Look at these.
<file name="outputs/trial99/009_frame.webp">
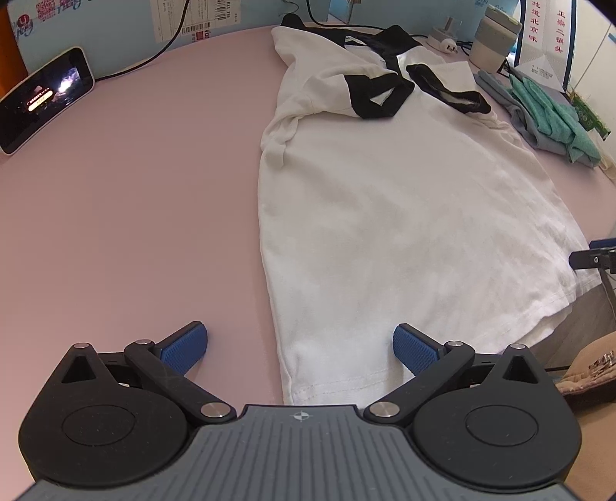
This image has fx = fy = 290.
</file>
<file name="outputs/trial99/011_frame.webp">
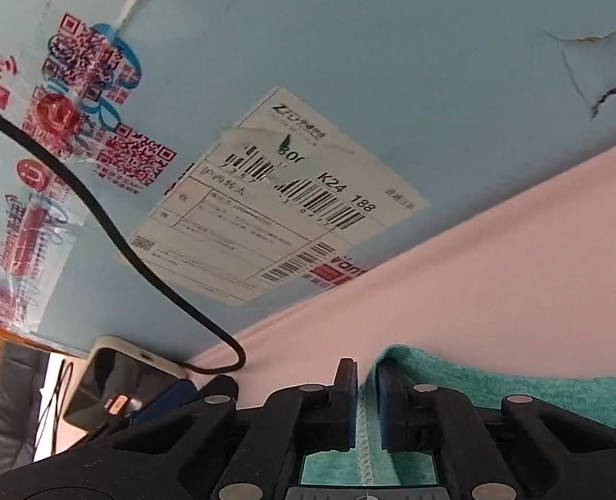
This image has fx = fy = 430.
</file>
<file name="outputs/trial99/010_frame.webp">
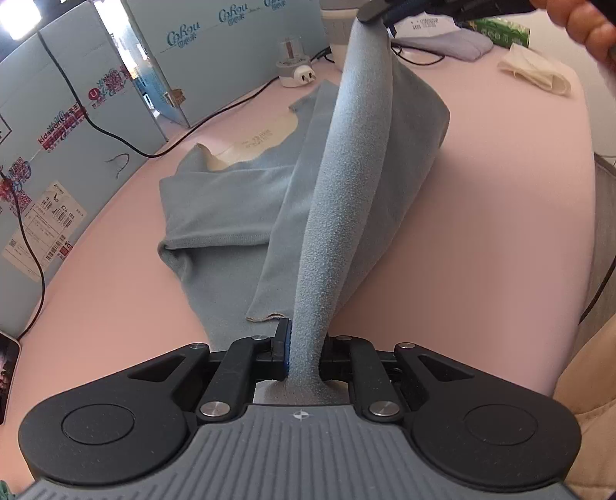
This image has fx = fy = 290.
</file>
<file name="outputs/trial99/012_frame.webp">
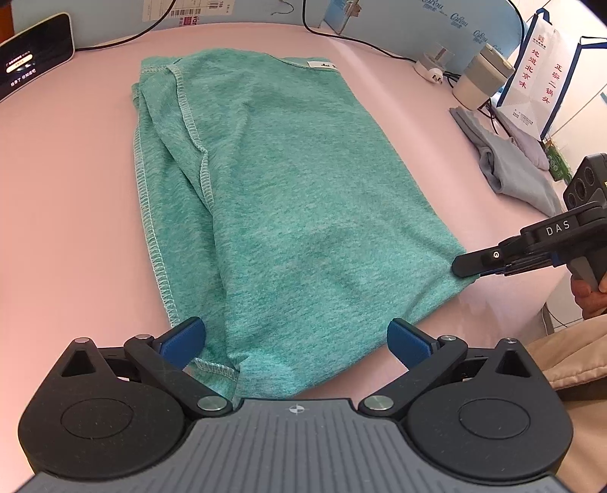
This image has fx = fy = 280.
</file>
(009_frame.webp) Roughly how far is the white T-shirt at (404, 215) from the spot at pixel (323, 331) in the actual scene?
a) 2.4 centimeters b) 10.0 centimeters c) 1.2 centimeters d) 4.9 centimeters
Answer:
b
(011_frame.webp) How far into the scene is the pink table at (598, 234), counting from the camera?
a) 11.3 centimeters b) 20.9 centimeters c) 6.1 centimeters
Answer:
a
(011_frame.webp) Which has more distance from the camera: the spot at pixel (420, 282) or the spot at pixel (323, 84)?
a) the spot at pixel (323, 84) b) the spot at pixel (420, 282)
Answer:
b
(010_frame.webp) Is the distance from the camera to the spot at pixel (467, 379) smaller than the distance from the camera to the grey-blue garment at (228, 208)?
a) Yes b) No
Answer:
a
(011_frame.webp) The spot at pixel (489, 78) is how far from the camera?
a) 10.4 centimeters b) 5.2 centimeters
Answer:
a
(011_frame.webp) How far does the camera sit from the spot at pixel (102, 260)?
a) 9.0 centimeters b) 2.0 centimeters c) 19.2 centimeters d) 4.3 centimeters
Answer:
c
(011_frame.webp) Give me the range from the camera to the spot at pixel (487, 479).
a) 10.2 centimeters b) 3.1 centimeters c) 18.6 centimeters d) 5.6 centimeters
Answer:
d
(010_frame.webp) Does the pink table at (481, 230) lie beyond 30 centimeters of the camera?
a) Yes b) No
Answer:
b
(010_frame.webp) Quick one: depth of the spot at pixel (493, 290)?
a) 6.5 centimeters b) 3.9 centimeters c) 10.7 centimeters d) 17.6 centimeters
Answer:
d
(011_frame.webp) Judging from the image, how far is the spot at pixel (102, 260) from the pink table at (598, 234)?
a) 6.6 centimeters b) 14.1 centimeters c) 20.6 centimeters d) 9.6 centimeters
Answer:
c
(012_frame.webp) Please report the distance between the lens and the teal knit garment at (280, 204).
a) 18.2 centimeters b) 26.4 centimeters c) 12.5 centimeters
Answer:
a
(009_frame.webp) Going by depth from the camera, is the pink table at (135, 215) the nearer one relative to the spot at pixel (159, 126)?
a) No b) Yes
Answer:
b
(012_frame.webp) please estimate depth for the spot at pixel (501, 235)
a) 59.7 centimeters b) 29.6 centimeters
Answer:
b
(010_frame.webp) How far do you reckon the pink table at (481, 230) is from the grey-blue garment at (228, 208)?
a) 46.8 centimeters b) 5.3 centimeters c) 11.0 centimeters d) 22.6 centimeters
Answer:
d
